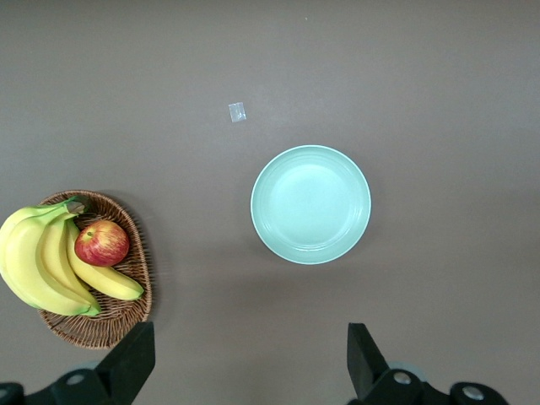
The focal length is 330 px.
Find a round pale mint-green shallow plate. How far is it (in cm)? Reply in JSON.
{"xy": [310, 196], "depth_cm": 55.7}
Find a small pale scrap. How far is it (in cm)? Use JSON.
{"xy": [237, 109], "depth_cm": 54.6}
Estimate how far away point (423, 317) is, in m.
0.580
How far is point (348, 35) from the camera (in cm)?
52.8
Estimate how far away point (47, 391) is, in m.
0.104
